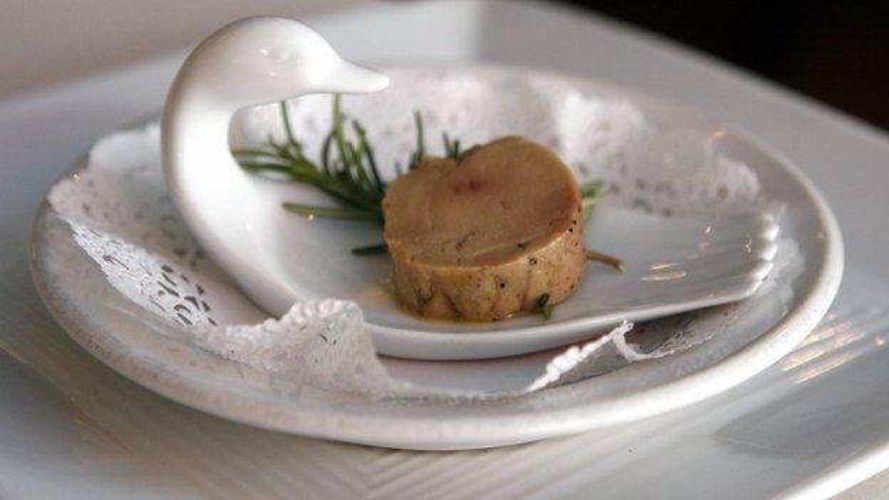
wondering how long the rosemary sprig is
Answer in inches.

3.2 inches

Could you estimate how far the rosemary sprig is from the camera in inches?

16.6 inches

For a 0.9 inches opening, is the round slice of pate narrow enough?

no

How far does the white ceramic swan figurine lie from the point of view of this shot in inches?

14.4 inches

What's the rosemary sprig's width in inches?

1.4 inches

